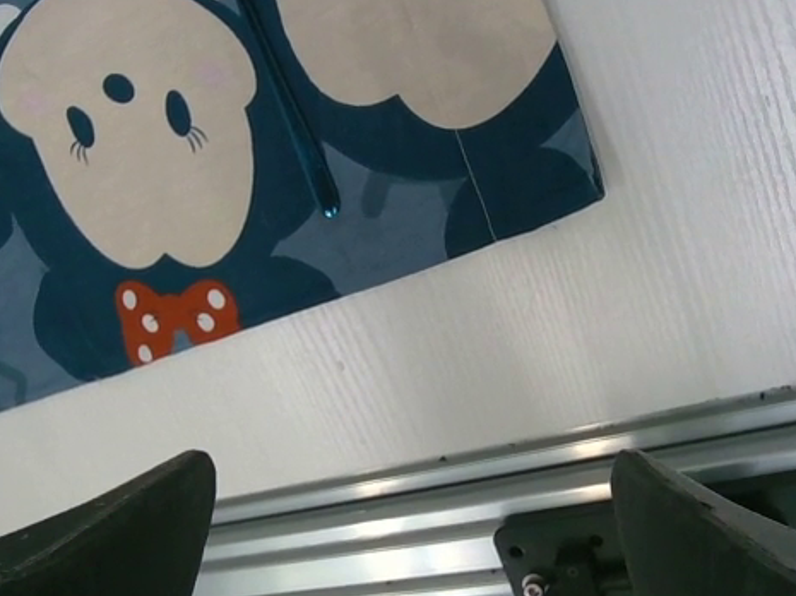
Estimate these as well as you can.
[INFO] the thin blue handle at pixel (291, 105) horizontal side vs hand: Left.
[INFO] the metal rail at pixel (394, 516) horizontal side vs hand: Left.
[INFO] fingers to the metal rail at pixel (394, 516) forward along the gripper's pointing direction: 0.087 m.
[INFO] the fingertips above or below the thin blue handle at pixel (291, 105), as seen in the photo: Below.
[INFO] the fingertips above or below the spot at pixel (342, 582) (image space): Above.
